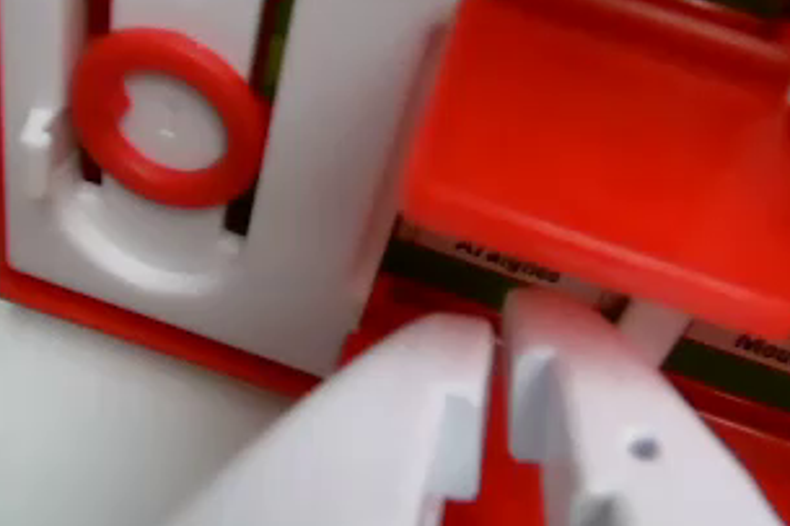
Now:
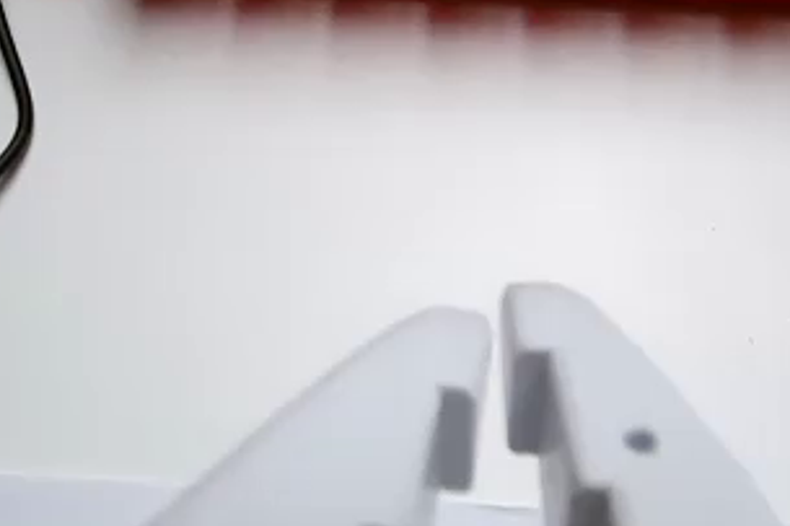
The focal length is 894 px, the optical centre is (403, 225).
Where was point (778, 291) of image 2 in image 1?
out of view
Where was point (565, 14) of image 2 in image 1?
out of view
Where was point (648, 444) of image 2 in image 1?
on the gripper
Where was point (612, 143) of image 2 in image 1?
out of view
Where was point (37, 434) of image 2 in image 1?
out of view
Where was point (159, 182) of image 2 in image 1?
out of view
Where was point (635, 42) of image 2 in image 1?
out of view
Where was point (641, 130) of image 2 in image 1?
out of view
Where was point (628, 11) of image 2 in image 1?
out of view
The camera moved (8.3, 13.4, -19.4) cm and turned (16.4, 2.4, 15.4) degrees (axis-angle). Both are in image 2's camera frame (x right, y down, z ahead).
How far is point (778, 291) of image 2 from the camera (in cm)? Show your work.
In image 1: out of view, so can't triangulate
Depth by eye ~ 24.8 cm
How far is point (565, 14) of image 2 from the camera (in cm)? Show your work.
In image 1: out of view, so can't triangulate
Depth by eye ~ 28.9 cm
